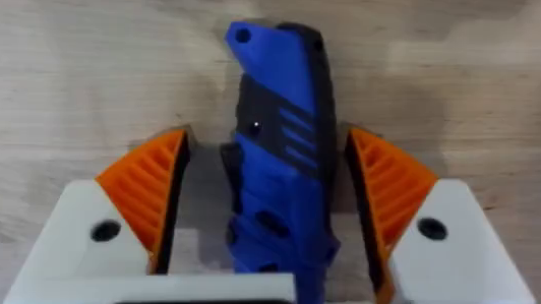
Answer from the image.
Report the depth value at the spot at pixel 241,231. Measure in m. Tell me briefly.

Estimated at 0.181 m.

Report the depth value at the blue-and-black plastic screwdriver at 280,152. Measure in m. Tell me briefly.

Estimated at 0.158 m.

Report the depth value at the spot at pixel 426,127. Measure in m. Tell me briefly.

Estimated at 0.203 m.

